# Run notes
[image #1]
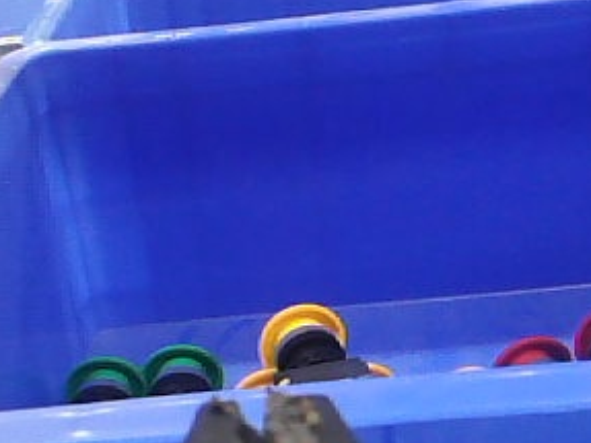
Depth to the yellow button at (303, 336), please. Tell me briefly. 425 mm or so.
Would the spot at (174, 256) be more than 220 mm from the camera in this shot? Yes
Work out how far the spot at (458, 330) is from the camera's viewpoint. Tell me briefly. Approximately 519 mm.
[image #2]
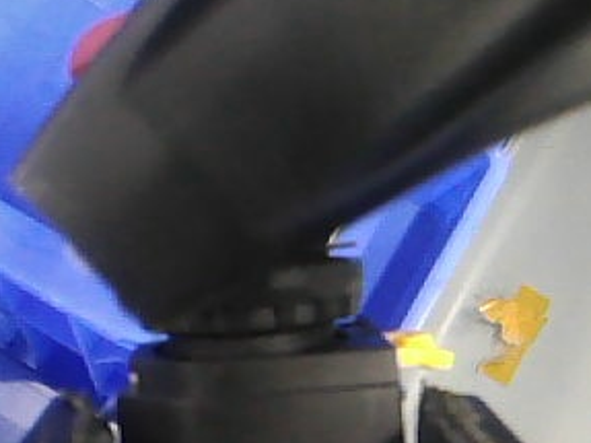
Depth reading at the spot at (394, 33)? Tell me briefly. Depth: 94 mm.
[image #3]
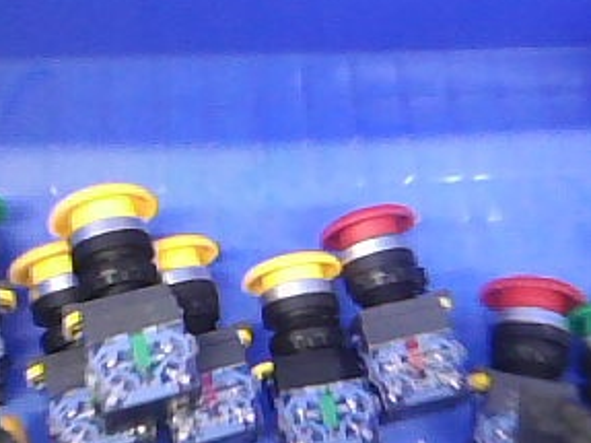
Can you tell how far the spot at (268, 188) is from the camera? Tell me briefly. 417 mm or so.
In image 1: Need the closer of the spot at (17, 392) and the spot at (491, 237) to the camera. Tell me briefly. The closer one is the spot at (17, 392).
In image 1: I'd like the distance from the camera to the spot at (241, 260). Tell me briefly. Somewhere near 534 mm.
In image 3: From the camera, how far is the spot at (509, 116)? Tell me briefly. It's roughly 444 mm from the lens.
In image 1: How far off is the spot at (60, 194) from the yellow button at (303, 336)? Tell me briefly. They're about 154 mm apart.
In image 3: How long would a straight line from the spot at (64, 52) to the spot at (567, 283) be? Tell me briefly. roughly 226 mm
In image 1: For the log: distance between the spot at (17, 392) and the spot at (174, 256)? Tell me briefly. About 152 mm.
